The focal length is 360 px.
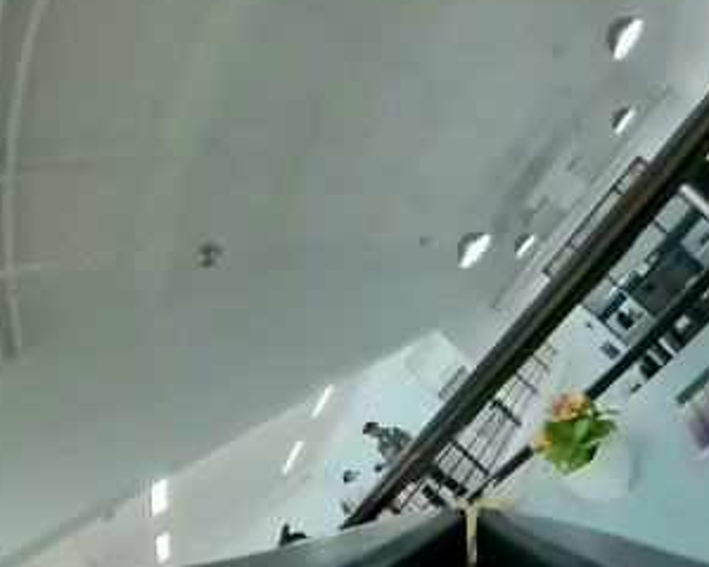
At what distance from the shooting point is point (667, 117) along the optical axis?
13.910 feet

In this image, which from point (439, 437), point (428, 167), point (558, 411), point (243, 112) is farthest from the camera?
point (428, 167)

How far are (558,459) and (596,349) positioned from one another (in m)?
6.778

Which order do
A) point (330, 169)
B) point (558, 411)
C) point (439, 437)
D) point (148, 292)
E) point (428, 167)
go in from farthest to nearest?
point (428, 167) → point (330, 169) → point (148, 292) → point (439, 437) → point (558, 411)

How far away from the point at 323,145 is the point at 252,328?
1761 millimetres

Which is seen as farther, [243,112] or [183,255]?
[183,255]

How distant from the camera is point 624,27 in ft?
8.788

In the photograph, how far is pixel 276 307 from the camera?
3733mm

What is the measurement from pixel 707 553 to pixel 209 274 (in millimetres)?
3602

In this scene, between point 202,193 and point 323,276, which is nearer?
point 202,193

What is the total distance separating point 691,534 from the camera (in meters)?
0.156

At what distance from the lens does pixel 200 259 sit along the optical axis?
3.188m

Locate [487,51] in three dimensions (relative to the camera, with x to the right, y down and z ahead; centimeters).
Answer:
(123.6, -254.9, 340.6)

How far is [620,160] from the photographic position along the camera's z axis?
4956mm

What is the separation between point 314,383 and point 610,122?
577.9cm

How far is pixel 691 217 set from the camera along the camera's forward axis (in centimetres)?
442.4

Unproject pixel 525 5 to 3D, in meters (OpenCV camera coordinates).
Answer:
(1.542, -3.050, 3.111)

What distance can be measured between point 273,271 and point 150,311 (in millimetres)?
1256

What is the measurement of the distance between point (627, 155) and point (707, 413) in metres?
6.736

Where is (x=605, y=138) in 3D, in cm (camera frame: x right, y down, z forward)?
(390.2, -258.2, 480.2)

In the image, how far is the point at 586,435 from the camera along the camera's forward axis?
0.320 meters

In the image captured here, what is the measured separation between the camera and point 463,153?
4.395m
